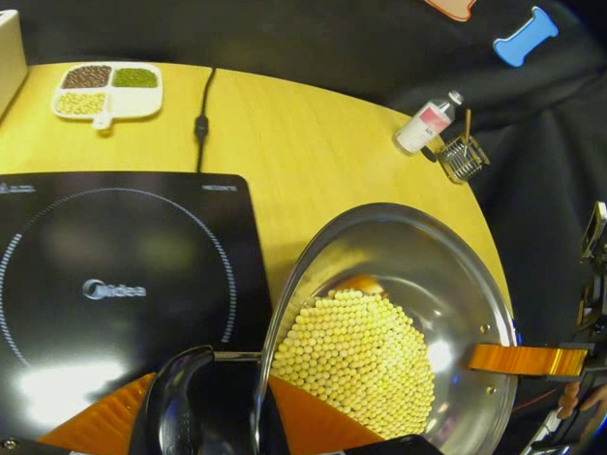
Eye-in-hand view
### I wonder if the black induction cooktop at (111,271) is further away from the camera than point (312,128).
no

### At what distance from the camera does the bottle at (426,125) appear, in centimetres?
53.0 centimetres

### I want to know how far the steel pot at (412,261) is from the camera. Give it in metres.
0.237 metres

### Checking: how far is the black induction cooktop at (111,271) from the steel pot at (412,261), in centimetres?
23.8 centimetres

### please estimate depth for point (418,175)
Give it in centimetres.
59.2 centimetres

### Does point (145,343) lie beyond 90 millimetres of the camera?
yes

